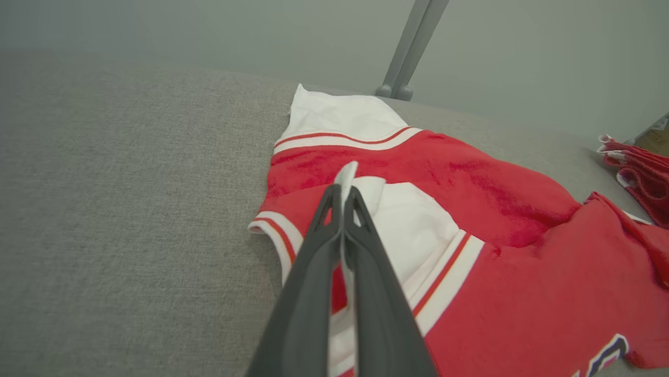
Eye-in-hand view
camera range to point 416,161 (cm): 20.2
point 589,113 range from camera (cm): 68.3
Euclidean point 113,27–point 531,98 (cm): 89.3
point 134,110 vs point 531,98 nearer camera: point 134,110
